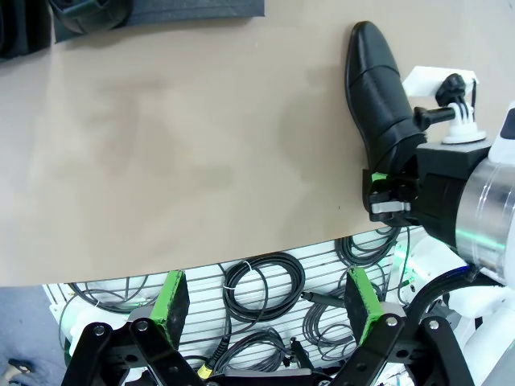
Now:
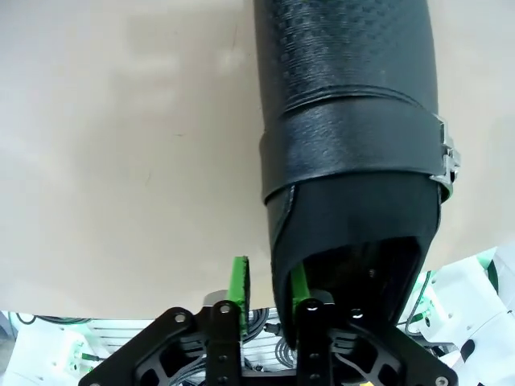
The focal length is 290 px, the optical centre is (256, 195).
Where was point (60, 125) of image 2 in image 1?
[257, 127]
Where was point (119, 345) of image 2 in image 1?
hidden
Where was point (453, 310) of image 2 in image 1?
[430, 270]
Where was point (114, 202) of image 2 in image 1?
[275, 170]
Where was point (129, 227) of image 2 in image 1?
[279, 184]
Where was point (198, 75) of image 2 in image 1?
[323, 114]
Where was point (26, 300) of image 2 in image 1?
[168, 254]
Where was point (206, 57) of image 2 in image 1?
[326, 107]
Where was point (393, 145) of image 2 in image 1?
[402, 133]
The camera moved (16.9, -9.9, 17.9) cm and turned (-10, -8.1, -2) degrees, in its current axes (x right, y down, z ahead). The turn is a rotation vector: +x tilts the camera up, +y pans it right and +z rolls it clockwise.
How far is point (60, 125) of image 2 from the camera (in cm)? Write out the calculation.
In image 1: (257, 127)
Lens distortion: too large to triangulate
Depth ~ 14.3 cm
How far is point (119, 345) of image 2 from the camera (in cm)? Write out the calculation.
In image 1: hidden, so can't triangulate
Depth ~ 48.3 cm
